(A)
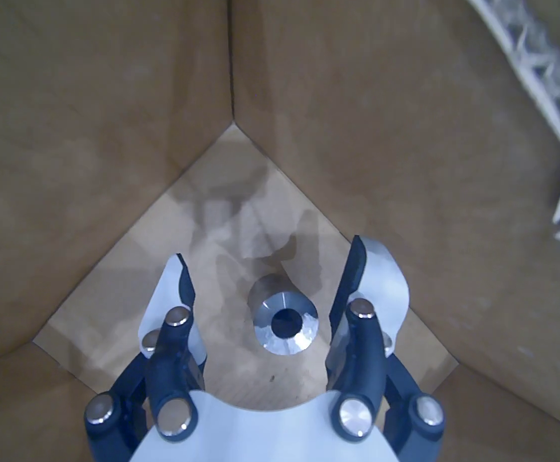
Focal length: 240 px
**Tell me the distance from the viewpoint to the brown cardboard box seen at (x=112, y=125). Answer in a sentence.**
The distance between the lens and the brown cardboard box seen at (x=112, y=125) is 0.08 metres.

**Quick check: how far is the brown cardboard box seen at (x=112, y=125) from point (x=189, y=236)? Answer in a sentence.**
As the crow flies, the brown cardboard box seen at (x=112, y=125) to point (x=189, y=236) is 0.10 metres.

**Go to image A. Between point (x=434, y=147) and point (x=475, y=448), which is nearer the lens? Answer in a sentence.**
Measured from the camera, the closer of point (x=475, y=448) and point (x=434, y=147) is point (x=434, y=147).

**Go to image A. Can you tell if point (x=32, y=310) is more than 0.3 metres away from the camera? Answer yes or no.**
No

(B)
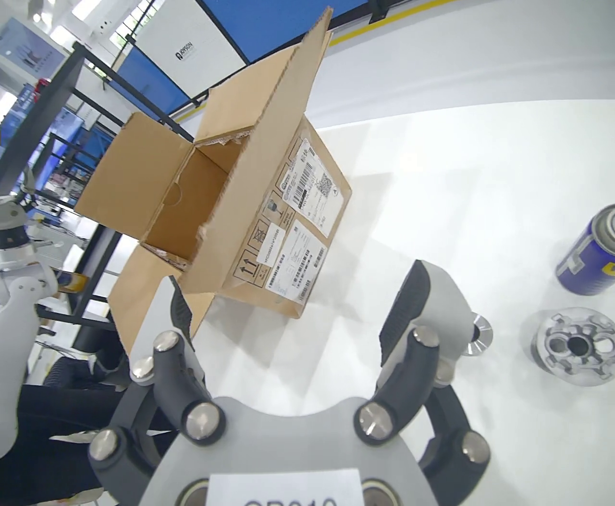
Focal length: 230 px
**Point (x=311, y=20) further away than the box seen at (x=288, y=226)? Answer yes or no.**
Yes

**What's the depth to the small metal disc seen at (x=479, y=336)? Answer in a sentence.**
Measured from the camera, the small metal disc seen at (x=479, y=336) is 0.20 metres away.

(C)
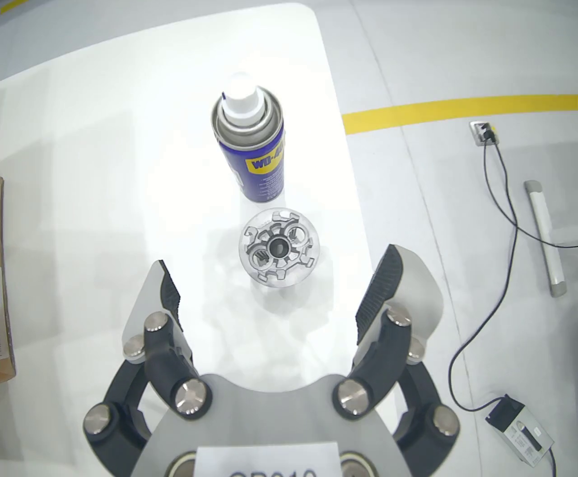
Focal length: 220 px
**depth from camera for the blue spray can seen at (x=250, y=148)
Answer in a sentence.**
Along the camera's viewing axis, the blue spray can seen at (x=250, y=148) is 0.13 metres out.

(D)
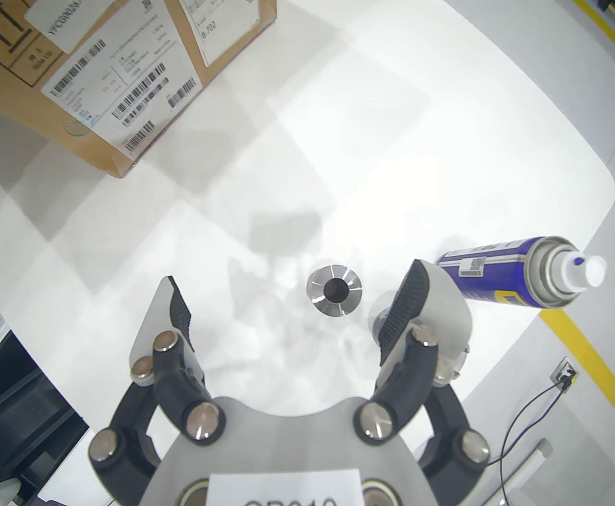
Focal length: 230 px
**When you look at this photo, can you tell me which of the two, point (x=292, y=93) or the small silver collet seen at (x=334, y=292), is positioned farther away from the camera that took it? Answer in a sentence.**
Depth comparison of point (x=292, y=93) and the small silver collet seen at (x=334, y=292): the farther is point (x=292, y=93).

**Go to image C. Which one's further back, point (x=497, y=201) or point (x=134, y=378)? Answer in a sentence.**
Between point (x=497, y=201) and point (x=134, y=378), the object deeper in the scene is point (x=497, y=201).

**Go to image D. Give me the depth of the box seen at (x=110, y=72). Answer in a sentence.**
The depth at the box seen at (x=110, y=72) is 0.15 metres.

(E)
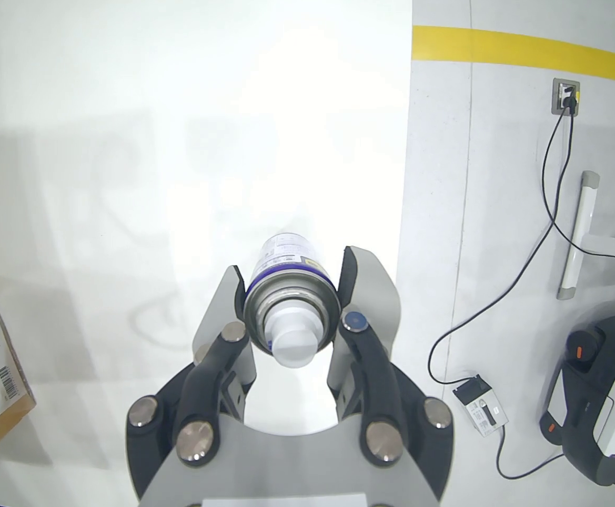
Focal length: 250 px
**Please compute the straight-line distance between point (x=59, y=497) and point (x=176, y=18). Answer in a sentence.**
Measured point to point, point (x=59, y=497) and point (x=176, y=18) are 0.54 metres apart.

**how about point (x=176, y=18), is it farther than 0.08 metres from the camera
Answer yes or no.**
Yes

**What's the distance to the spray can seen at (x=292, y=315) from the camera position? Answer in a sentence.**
The spray can seen at (x=292, y=315) has a depth from the camera of 0.09 metres.

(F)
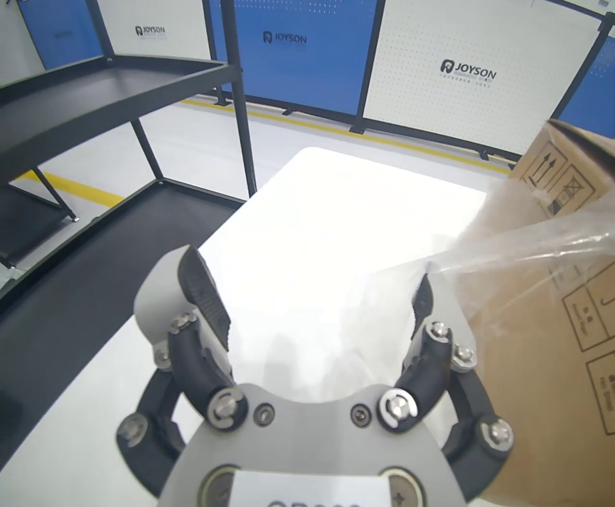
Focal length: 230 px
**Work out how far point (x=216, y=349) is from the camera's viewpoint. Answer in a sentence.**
The distance from the camera to point (x=216, y=349) comes out to 0.08 metres.

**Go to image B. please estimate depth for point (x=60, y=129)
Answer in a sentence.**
The camera sees point (x=60, y=129) at a depth of 2.61 metres.

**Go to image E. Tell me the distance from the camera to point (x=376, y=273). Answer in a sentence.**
Point (x=376, y=273) has a depth from the camera of 0.11 metres.

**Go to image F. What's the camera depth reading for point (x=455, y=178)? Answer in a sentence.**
The distance from the camera to point (x=455, y=178) comes out to 1.74 metres.

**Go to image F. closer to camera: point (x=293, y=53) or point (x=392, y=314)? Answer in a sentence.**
Of point (x=293, y=53) and point (x=392, y=314), the shallower in depth is point (x=392, y=314).

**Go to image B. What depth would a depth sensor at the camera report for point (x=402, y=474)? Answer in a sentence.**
Seen from the camera, point (x=402, y=474) lies at a depth of 0.05 metres.

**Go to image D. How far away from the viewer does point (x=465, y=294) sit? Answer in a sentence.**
In camera coordinates, point (x=465, y=294) has a depth of 0.19 metres.

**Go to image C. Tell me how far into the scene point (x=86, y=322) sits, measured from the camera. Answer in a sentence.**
Relative to the camera, point (x=86, y=322) sits at a depth of 0.21 metres.

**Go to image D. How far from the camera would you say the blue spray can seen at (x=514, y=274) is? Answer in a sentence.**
Judging by eye, the blue spray can seen at (x=514, y=274) is 0.14 metres from the camera.

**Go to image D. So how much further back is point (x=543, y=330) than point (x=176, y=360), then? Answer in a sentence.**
Along the depth axis, point (x=543, y=330) lies beyond point (x=176, y=360) by 0.76 metres.

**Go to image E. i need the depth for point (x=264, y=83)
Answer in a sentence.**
The z-distance from the camera to point (x=264, y=83) is 0.18 metres.

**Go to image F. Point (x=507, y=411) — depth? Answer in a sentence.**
Along the camera's viewing axis, point (x=507, y=411) is 0.14 metres out.

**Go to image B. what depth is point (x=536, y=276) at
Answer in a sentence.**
Point (x=536, y=276) sits 0.22 metres from the camera.

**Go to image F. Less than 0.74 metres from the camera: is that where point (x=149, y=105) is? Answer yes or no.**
Yes

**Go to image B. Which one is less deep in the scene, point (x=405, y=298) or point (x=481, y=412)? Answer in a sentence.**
Checking point (x=405, y=298) against point (x=481, y=412), the one with less depth is point (x=405, y=298).

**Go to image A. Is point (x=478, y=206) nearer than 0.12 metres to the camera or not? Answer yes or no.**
Yes

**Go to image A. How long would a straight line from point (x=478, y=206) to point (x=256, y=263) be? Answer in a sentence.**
Taking depth into account, point (x=478, y=206) and point (x=256, y=263) are 0.14 metres apart.

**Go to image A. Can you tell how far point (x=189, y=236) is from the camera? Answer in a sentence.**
Relative to the camera, point (x=189, y=236) sits at a depth of 0.18 metres.

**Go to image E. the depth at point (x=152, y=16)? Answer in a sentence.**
The picture puts point (x=152, y=16) at a depth of 0.17 metres.

